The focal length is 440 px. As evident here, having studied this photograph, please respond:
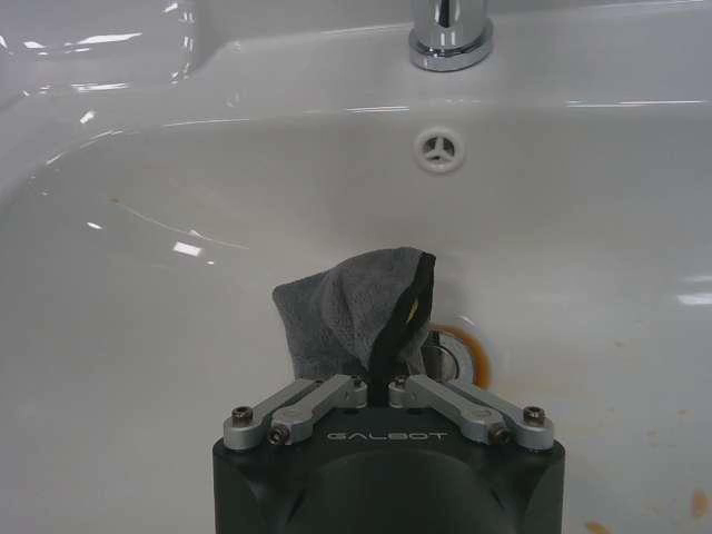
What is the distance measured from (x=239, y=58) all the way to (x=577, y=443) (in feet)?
1.09

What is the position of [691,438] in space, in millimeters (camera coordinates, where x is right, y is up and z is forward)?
(192, -95, 241)

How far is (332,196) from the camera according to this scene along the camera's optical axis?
30.1 centimetres

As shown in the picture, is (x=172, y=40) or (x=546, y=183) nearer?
(x=546, y=183)

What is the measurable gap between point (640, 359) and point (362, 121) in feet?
0.73

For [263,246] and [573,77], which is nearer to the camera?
[573,77]

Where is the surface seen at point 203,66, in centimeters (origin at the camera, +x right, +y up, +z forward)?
(-10.5, 14.6, 30.9)

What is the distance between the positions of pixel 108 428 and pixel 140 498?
0.06 meters

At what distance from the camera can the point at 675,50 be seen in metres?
0.21

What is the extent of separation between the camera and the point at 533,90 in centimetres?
22.0

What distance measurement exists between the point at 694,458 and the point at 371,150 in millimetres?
252

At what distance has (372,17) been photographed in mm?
280

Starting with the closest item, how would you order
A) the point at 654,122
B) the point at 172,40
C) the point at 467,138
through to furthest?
1. the point at 654,122
2. the point at 467,138
3. the point at 172,40

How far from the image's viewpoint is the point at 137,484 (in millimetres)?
300

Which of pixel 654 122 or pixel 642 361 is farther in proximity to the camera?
pixel 642 361

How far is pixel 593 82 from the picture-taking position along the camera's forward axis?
214 mm

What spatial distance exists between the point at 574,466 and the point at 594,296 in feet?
0.34

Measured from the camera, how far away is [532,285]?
291mm

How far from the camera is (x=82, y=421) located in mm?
330

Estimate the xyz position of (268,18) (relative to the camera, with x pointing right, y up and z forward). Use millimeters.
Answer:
(-56, 176, 301)

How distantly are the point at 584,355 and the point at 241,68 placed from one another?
295 millimetres

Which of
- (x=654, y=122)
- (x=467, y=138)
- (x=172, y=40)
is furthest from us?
(x=172, y=40)

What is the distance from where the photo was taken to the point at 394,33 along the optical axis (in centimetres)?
27.2
